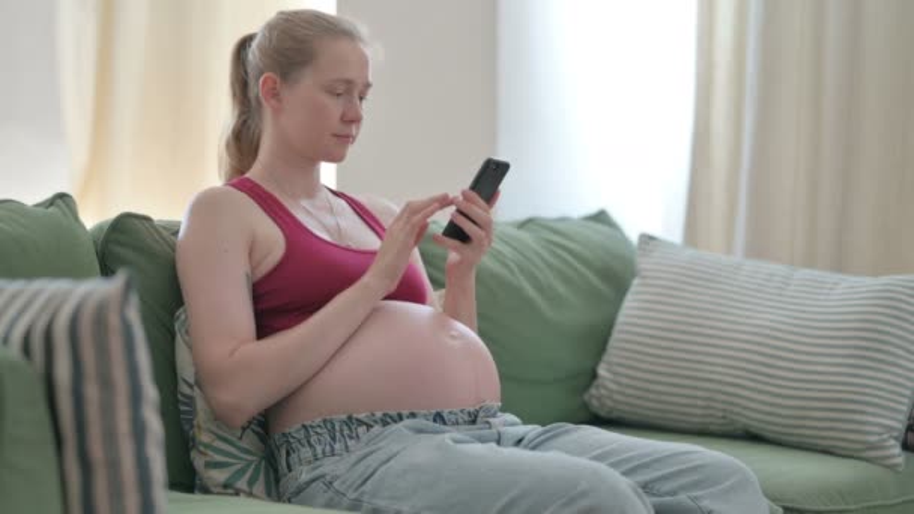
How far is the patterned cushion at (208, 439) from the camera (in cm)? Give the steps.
Edges: (183, 307), (224, 493)
Physical size ≈ 26.7 cm
Size in the image = √((224 - 183)² + (493 - 307)²) = 190 px
Focal length ≈ 2040 px
Distance from the camera = focal length × physical size / size in the image = 2040 × 26.7 / 190 = 286.7 cm
